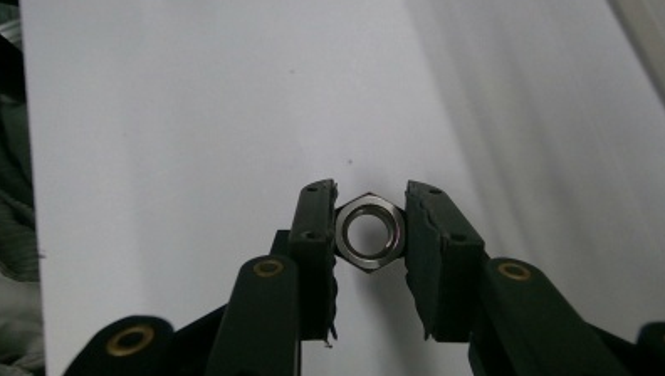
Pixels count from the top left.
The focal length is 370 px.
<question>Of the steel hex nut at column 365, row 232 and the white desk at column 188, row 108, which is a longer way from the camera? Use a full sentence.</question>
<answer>Depth comparison of the steel hex nut at column 365, row 232 and the white desk at column 188, row 108: the farther is the white desk.</answer>
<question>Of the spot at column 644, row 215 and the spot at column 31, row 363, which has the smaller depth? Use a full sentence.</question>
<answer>Looking at the spot at column 644, row 215 and the spot at column 31, row 363, the camera sits closer to the spot at column 644, row 215.</answer>
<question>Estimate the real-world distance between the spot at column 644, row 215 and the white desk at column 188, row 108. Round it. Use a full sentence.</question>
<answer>distance from the spot at column 644, row 215 to the white desk at column 188, row 108 is roughly 17 centimetres</answer>
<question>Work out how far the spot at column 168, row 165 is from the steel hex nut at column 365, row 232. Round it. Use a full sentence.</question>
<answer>The distance from the spot at column 168, row 165 to the steel hex nut at column 365, row 232 is 8 centimetres.</answer>
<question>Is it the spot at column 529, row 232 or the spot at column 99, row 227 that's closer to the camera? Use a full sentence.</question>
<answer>When the spot at column 529, row 232 and the spot at column 99, row 227 are compared by distance to the camera, the closer is the spot at column 529, row 232.</answer>
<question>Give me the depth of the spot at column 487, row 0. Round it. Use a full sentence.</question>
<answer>The camera is separated from the spot at column 487, row 0 by 14 centimetres.</answer>
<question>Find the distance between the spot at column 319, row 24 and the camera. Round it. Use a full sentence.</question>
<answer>The depth of the spot at column 319, row 24 is 15 centimetres.</answer>
